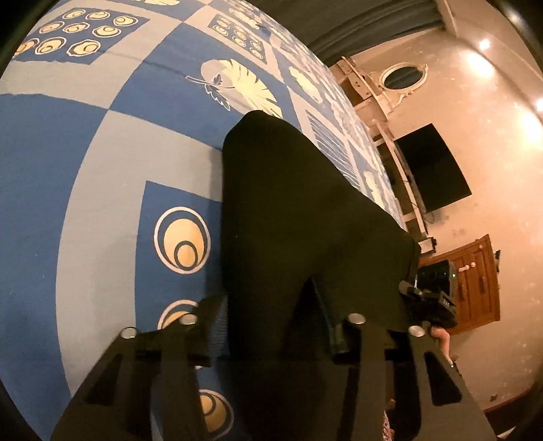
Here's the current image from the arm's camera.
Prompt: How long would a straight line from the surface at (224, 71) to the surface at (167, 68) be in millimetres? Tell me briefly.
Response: ~86 millimeters

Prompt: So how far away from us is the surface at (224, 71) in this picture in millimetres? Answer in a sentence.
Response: The camera is 194 millimeters from the surface at (224, 71).

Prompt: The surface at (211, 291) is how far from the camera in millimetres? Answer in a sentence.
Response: Its depth is about 108 millimeters.

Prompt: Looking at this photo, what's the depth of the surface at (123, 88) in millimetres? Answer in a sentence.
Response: Its depth is about 95 millimeters.

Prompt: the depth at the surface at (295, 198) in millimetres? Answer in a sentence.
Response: I'd estimate 147 millimeters.

